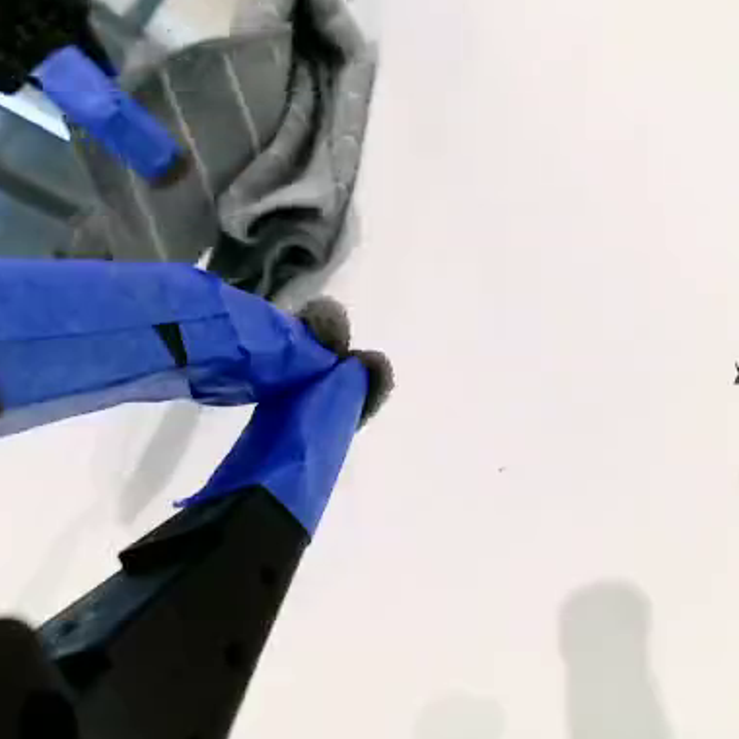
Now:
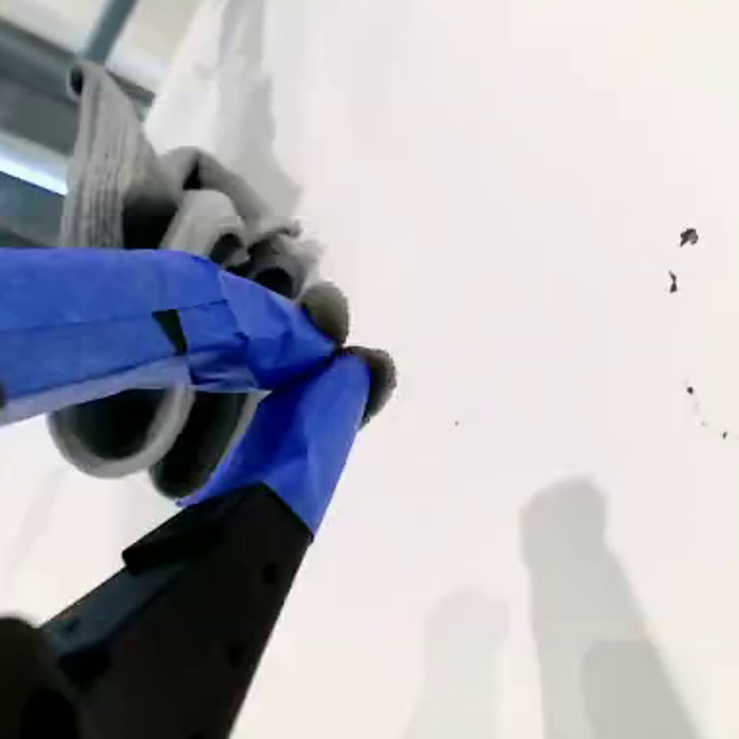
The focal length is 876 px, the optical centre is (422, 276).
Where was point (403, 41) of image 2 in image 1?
[475, 77]
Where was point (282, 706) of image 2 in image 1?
[291, 720]
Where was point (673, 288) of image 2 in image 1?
[738, 380]
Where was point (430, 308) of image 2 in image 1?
[481, 351]
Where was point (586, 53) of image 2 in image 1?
[667, 127]
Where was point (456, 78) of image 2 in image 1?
[527, 125]
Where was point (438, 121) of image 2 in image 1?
[505, 164]
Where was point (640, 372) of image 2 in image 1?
[696, 457]
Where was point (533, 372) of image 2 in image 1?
[584, 436]
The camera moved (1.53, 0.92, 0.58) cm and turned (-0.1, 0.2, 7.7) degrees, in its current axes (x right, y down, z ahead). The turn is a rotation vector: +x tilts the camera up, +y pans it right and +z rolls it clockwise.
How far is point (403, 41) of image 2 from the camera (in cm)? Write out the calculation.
Same point in image 1: (475, 77)
Lens distortion: small
Corrected for the turn = (475, 77) rotated by (0.1, -0.2, -7.7) degrees = (445, 70)
Shift in x = 445 - 403 = 42 px
Pixels from centre = 445 - 422 = 23 px
Depth = (focal length × move right - pixels from centre × move ahead) / shift = (876 × 1.53 - 23 × 0.58) / 42 = (1340.28 - 13.34) / 42 = 1326.94 / 42 = 31.6 cm
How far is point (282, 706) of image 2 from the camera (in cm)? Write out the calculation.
Same point in image 1: (291, 720)
Lens distortion: small
Corrected for the turn = (291, 720) rotated by (0.1, -0.2, -7.7) degrees = (349, 732)
Shift in x = 349 - 282 = 67 px
Pixels from centre = 349 - 422 = -73 px
Depth = (focal length × move right - pixels from centre × move ahead) / shift = (876 × 1.53 - (-73) × 0.58) / 67 = (1340.28 - (-42.34)) / 67 = 1382.62 / 67 = 20.6 cm
